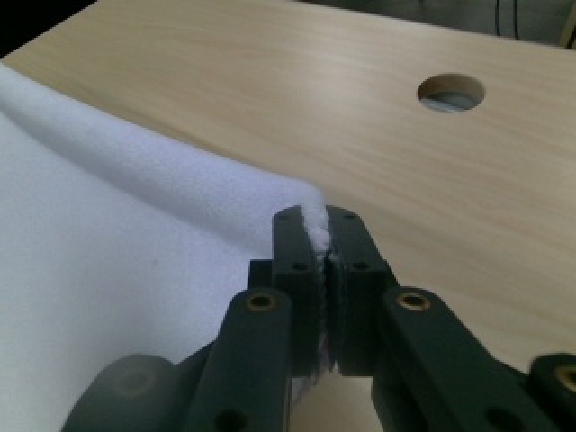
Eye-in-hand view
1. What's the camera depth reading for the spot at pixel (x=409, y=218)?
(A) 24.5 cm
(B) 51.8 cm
(A) 24.5 cm
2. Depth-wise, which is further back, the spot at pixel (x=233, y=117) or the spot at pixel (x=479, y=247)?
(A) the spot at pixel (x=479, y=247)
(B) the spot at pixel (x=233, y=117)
(B) the spot at pixel (x=233, y=117)
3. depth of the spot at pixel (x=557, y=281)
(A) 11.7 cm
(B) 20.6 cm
(B) 20.6 cm
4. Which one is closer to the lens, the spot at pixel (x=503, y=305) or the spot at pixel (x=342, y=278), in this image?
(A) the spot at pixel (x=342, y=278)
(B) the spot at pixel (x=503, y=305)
(A) the spot at pixel (x=342, y=278)
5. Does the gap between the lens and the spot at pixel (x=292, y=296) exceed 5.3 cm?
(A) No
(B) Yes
(B) Yes
